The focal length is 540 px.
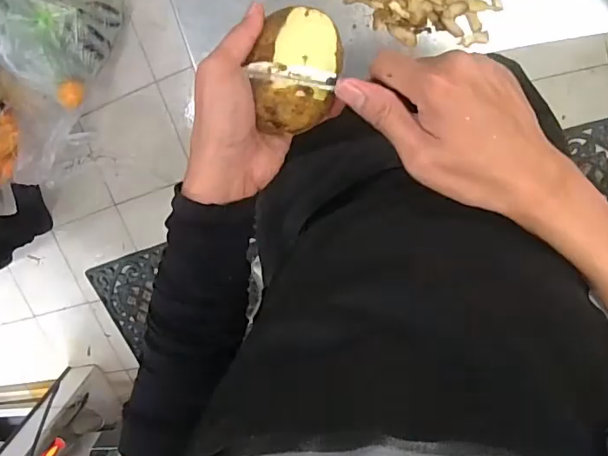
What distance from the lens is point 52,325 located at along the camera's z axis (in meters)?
1.930

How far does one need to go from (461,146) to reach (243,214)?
16.1 centimetres

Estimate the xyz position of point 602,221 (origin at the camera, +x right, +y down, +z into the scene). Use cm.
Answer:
(19.2, -0.7, 30.7)

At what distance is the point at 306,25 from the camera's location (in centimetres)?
36.4

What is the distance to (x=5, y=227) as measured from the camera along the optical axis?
1.501m

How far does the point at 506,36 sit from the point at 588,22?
0.095 meters

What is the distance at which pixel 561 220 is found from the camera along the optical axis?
303mm

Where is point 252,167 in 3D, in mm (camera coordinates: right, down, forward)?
(-36, -42, 367)

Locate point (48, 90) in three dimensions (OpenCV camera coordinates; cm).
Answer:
(-70.9, -39.5, 134.0)

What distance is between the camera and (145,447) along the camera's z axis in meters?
0.364

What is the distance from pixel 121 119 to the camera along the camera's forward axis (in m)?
1.571

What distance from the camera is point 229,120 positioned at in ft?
1.120

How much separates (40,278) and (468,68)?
1.938 m

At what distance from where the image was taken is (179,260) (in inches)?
14.65

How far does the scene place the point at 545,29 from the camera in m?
0.472
